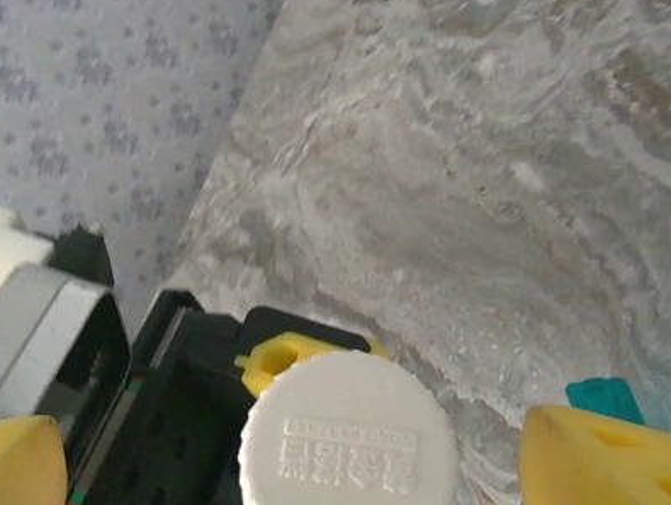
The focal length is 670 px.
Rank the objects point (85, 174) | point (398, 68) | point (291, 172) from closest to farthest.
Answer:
point (398, 68), point (291, 172), point (85, 174)

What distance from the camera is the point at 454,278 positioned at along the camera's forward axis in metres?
0.446

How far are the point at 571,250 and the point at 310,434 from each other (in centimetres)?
29.8

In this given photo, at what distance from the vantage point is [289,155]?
0.652 metres

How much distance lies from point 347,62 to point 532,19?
0.209 metres

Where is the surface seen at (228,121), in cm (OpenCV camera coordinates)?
(-13.8, -16.9, 83.9)

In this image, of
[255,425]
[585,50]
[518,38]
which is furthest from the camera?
[518,38]

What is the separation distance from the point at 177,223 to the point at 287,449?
721 millimetres

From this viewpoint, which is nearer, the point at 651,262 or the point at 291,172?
the point at 651,262

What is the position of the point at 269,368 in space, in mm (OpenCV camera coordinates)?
(-20, 34, 202)

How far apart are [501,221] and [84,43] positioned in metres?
0.530

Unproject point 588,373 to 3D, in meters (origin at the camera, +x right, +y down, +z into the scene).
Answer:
(0.130, 0.061, 0.359)

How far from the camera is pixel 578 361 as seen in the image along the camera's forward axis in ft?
1.198

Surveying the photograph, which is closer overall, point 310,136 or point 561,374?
point 561,374

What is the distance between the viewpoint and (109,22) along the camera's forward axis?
0.730 m

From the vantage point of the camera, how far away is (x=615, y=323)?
35.8 cm

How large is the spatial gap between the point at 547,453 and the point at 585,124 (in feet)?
1.190

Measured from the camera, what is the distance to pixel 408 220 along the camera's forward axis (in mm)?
498

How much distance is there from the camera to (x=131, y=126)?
0.766 m

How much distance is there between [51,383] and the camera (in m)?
0.134

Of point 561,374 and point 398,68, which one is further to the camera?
point 398,68

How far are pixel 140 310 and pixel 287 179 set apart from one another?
0.976ft

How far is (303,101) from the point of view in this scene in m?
0.672
